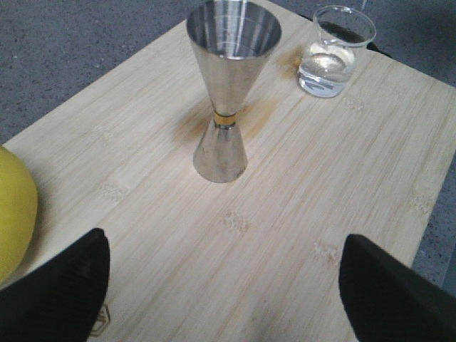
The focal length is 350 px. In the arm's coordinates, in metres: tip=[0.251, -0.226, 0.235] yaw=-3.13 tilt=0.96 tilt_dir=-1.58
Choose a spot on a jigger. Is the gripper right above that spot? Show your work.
Jigger: at (233, 33)
Going straight down, the gripper lands at: (215, 316)
Gap right in the image ≈ 0.001 m
Gap up in the image ≈ 0.122 m
Image right, in the arm's axes = (cos(yaw), sin(yaw)) = (cos(-3.13), sin(-3.13)) = (-1.000, -0.012)
Image up, in the arm's axes = (-sin(yaw), cos(yaw)) = (0.012, -1.000)
Move = gap right × image right + gap up × image up = 0.001 × (-1.000, -0.012) + 0.122 × (0.012, -1.000) = (0.000, -0.122) m
New position = tip + move = (0.251, -0.226) + (0.000, -0.122) = (0.251, -0.348) m
Distance to move = √(0.000² + (-0.122)²) = 0.122 m
Lined up (within 0.02 m)? 0.122 ≥ 0.02, so no
